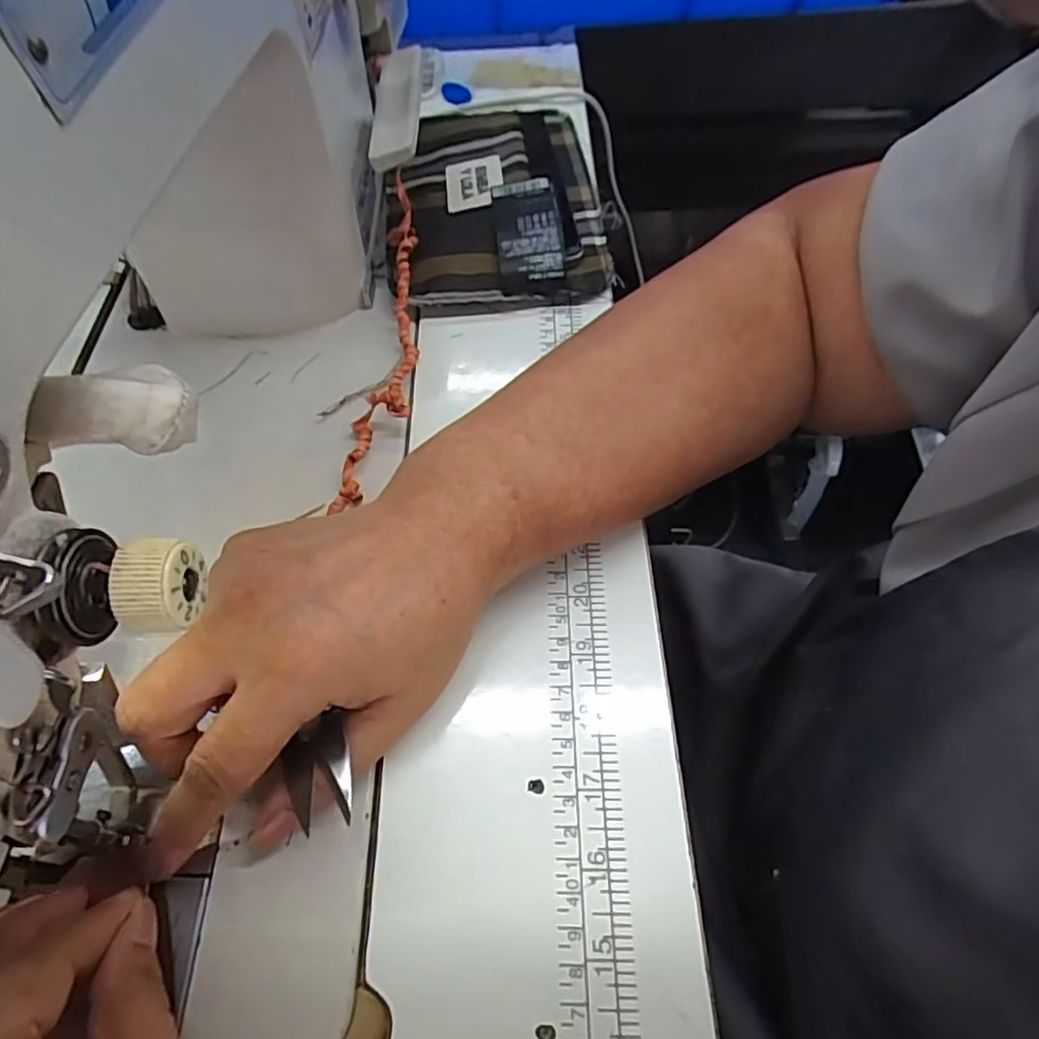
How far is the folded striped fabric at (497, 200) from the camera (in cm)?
40.3
